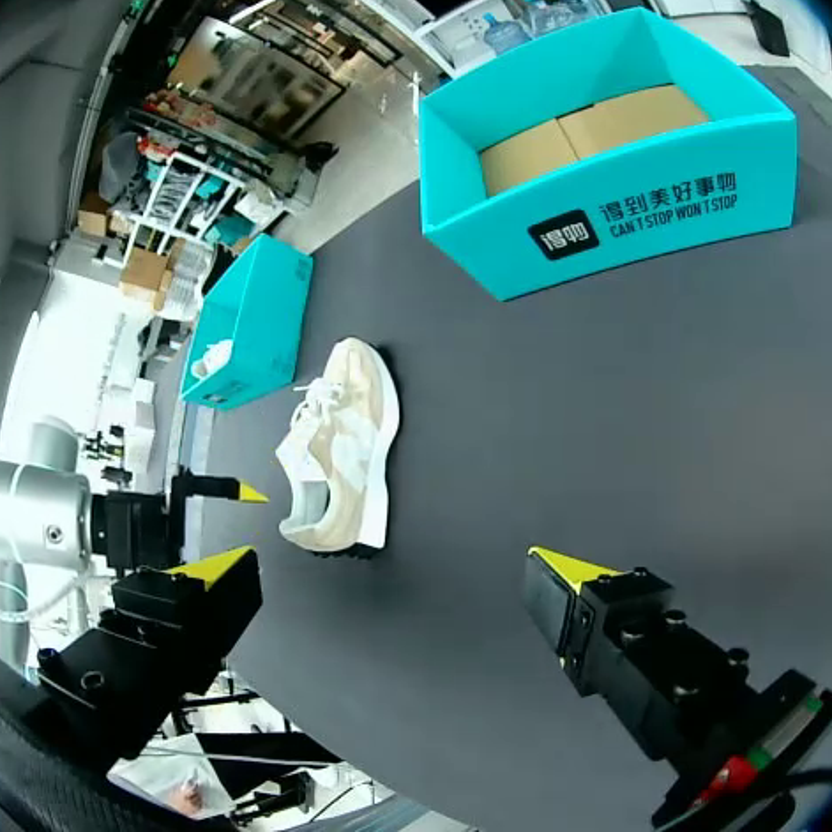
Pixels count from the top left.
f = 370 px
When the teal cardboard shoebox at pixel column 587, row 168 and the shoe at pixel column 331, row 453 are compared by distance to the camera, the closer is the teal cardboard shoebox.
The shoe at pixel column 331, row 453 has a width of 126 millimetres.
